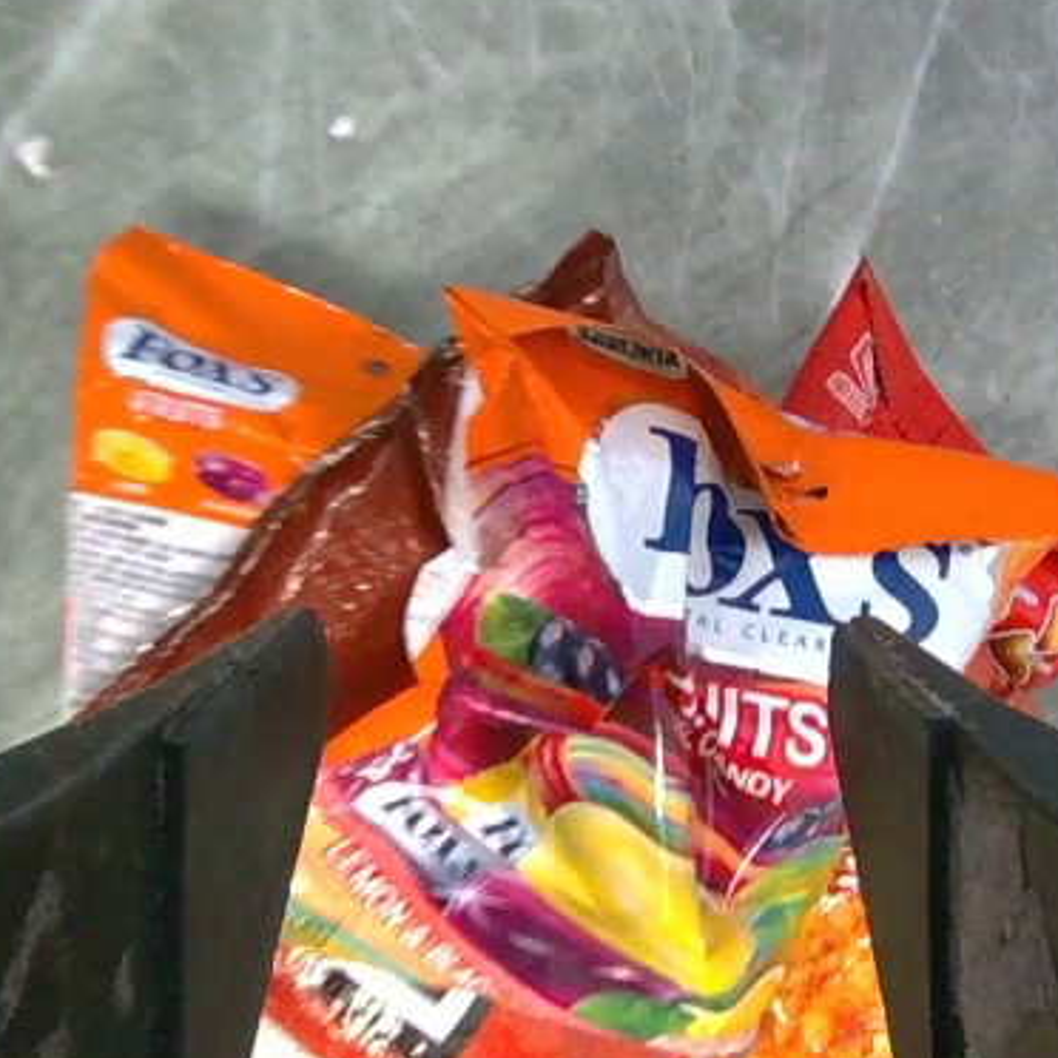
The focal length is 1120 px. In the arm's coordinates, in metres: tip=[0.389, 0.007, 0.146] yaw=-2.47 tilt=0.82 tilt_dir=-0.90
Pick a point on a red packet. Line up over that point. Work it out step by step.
Red packet: pixel (863, 379)
Going straight down, the gripper lands at: (601, 601)
Offset right in the image ~ 0.058 m
Offset up in the image ~ 0.037 m
Image right, in the arm's axes = (cos(yaw), sin(yaw)) = (cos(-2.47), sin(-2.47)) = (-0.783, -0.622)
Image up, in the arm's axes = (-sin(yaw), cos(yaw)) = (0.622, -0.783)
Move = offset right * image right + offset up * image up = 0.058 * (-0.783, -0.622) + 0.037 * (0.622, -0.783) = (-0.022, -0.065) m
Target = tip + move = (0.389, 0.007) + (-0.022, -0.065) = (0.367, -0.058) m
Distance to move = sqrt((-0.022)**2 + (-0.065)**2) = 0.069 m
Lined up to begin with (within 0.02 m)? 0.069 >= 0.02, so no
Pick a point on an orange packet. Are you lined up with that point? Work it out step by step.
Orange packet: pixel (217, 376)
Going straight down, the gripper lands at: (601, 601)
Offset right in the image ~ -0.083 m
Offset up in the image ~ 0.037 m
Image right, in the arm's axes = (cos(yaw), sin(yaw)) = (cos(-2.47), sin(-2.47)) = (-0.783, -0.622)
Image up, in the arm's axes = (-sin(yaw), cos(yaw)) = (0.622, -0.783)
Move = offset right * image right + offset up * image up = -0.083 * (-0.783, -0.622) + 0.037 * (0.622, -0.783) = (0.088, 0.023) m
Target = tip + move = (0.389, 0.007) + (0.088, 0.023) = (0.477, 0.030) m
Distance to move = sqrt(0.088**2 + 0.023**2) = 0.091 m
Lined up (within 0.02 m)? 0.091 >= 0.02, so no
